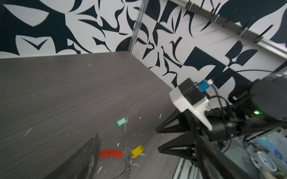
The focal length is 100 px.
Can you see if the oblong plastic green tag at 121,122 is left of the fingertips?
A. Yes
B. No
A.
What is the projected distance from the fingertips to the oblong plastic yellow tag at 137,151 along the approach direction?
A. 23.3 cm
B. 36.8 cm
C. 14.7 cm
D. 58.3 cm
C.
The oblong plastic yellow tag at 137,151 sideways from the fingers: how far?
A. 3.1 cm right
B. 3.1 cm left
B.
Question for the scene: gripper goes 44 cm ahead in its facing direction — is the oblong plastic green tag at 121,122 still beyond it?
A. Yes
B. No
B.
